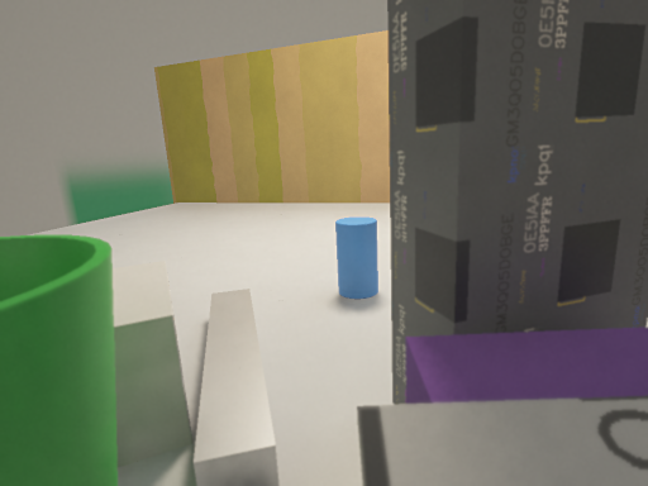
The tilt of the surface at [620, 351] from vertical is 90°.
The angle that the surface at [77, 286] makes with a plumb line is 7°.
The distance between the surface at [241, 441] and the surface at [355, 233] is 165 mm.
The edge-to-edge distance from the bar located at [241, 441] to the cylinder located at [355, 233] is 65 mm.
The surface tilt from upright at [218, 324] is 90°.
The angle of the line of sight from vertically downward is 76°.
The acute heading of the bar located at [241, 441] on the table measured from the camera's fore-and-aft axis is 13°.
